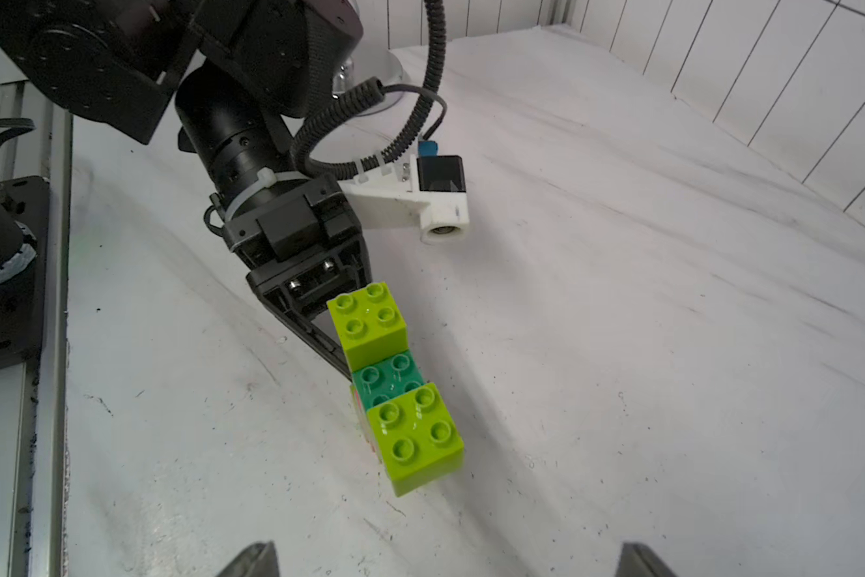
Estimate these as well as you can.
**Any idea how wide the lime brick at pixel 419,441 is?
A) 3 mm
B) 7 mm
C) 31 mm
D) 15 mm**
C) 31 mm

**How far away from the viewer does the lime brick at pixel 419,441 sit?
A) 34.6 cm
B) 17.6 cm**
B) 17.6 cm

